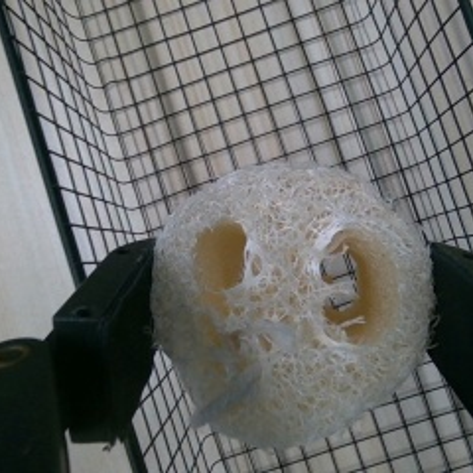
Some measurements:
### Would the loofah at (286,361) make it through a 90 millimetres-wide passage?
Yes

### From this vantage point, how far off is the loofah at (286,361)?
That's 80 millimetres.

